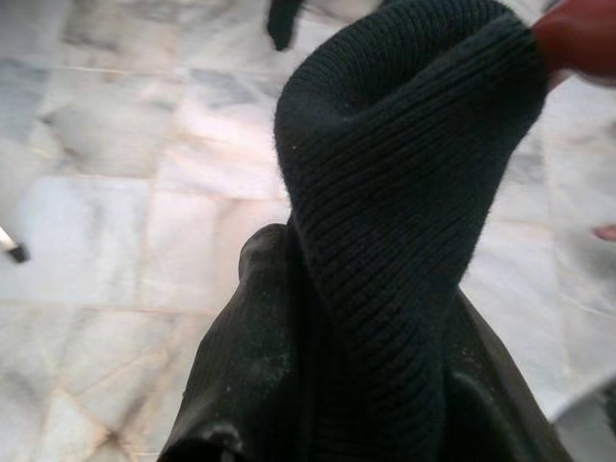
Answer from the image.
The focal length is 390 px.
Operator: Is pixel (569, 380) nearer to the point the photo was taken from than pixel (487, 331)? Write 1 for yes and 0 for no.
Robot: 0
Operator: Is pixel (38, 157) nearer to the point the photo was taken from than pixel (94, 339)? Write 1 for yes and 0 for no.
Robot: 0
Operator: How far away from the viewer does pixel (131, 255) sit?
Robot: 0.787 m
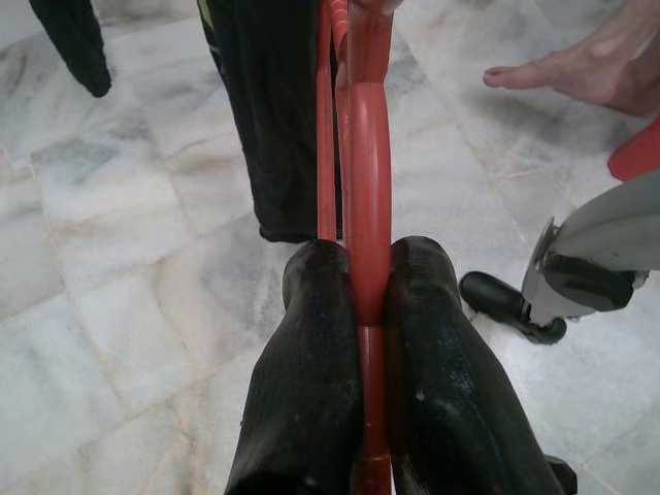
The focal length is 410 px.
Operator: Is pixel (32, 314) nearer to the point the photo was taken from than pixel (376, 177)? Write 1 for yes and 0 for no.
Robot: 0
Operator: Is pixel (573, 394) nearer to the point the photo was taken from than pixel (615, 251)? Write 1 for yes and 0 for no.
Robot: 0
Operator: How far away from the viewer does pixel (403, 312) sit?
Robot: 0.070 m
